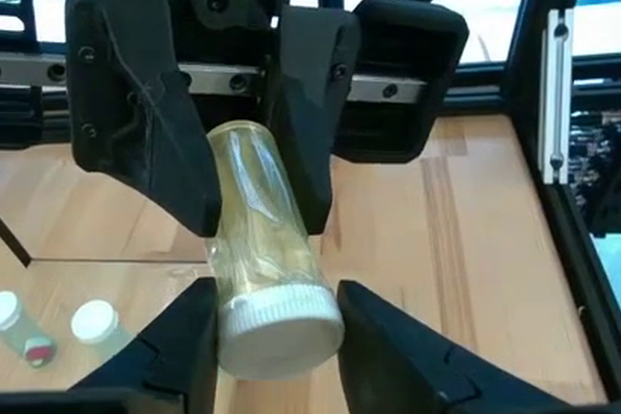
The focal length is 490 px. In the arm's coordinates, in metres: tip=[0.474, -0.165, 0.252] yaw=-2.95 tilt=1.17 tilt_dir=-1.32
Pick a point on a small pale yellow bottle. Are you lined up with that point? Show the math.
Small pale yellow bottle: pixel (281, 322)
Spot straight below the gripper: (285, 308)
Gap right in the picture: about 0.000 m
Gap up in the picture: about -0.014 m
Picture right, in the arm's axes = (cos(yaw), sin(yaw)) = (cos(-2.95), sin(-2.95)) = (-0.982, -0.190)
Picture up, in the arm's axes = (-sin(yaw), cos(yaw)) = (0.190, -0.982)
Move = gap right * picture right + gap up * picture up = 0.000 * (-0.982, -0.190) + (-0.014) * (0.190, -0.982) = (-0.003, 0.014) m
Goal = tip + move = (0.474, -0.165) + (-0.003, 0.014) = (0.471, -0.151) m
Length of the move = sqrt((-0.003)^2 + 0.014^2) = 0.014 m
Lined up (within 0.02 m)? 0.014 < 0.02, so yes
